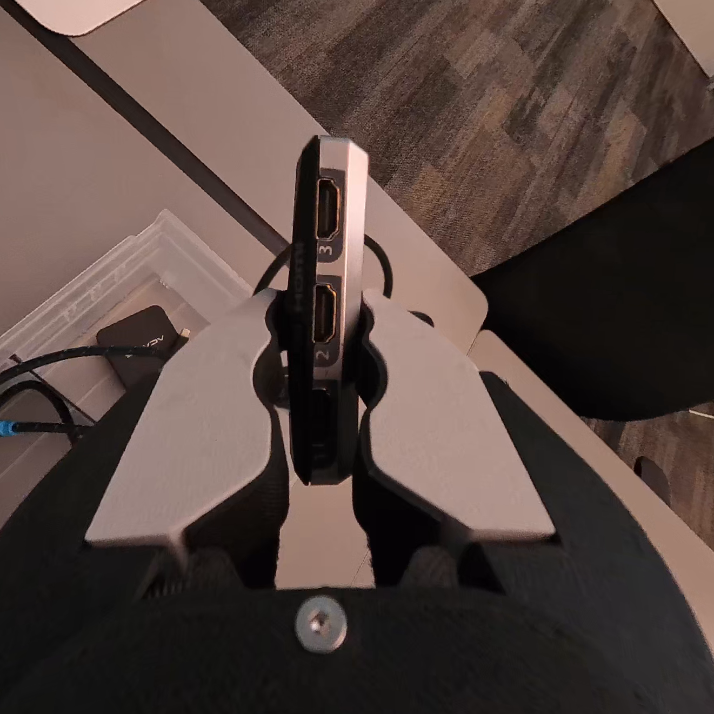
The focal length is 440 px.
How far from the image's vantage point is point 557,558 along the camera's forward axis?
0.214 ft

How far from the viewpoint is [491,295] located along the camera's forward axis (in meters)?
0.752

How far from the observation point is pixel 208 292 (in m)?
0.374

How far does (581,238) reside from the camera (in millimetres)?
639

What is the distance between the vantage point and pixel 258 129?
0.472m

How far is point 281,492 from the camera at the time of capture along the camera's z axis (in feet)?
0.261

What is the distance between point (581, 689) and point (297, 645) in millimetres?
30

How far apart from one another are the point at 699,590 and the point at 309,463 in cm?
98.0

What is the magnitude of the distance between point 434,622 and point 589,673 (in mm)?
16

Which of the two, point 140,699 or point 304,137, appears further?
point 304,137

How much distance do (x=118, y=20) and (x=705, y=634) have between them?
121.2 centimetres

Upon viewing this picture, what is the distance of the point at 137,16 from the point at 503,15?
7.306 ft

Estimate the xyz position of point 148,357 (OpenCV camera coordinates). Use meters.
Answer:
(-0.183, -0.001, 0.369)

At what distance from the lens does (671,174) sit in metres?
0.549

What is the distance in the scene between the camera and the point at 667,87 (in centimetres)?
274.8

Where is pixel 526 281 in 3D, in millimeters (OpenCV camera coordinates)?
(269, -125, 711)

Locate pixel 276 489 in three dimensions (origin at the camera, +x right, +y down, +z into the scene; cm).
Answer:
(-1.4, 2.2, 7.6)

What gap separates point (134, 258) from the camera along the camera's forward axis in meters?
0.327

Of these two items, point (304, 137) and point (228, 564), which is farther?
point (304, 137)

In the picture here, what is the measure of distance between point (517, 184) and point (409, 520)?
6.712 ft
